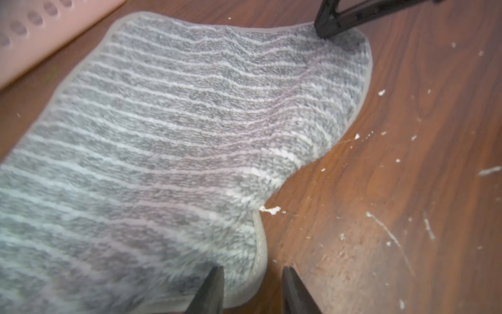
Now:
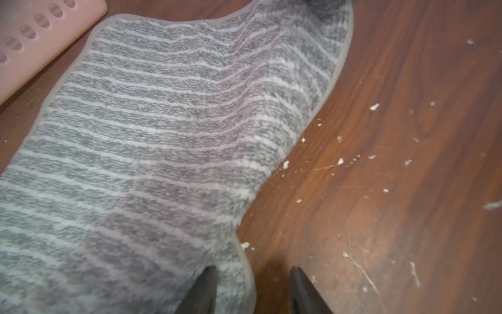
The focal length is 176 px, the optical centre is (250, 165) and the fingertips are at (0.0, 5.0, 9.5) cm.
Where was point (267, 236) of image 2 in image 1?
[296, 201]
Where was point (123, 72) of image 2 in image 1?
[143, 67]
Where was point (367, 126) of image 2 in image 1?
[377, 108]
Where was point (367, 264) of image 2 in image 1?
[388, 222]
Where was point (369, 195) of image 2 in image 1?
[384, 164]
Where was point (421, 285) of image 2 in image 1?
[435, 237]
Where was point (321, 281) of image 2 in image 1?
[350, 237]
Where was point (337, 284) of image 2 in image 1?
[364, 240]
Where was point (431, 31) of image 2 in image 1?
[422, 34]
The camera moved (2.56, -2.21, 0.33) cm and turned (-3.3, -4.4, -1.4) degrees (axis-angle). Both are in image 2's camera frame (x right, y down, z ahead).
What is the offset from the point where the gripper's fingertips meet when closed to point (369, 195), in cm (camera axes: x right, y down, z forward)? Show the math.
Match in image 1: (384, 164)
Lens distortion: small
Corrected for the turn = (384, 164) rotated by (3.3, 4.4, 1.4) degrees = (407, 157)
Disparity in x = 407 - 369 = 38 px
Pixels from centre = 407 - 250 = 157 px
Depth = (focal length · move right - pixels from centre · move ahead) / disparity = (176 · 2.56 - 157 · 0.33) / 38 = (450.56 - 51.81) / 38 = 398.75 / 38 = 10.5 cm
Right of the camera ≈ 7.1 cm
Down from the camera ≈ 1.6 cm
From the fingertips = (right, down, depth) - fingertips = (7.1, 1.6, 10.5) - (0.0, 5.0, 9.5) = (7.1, -3.4, 1.0) cm
Between the fingers? no
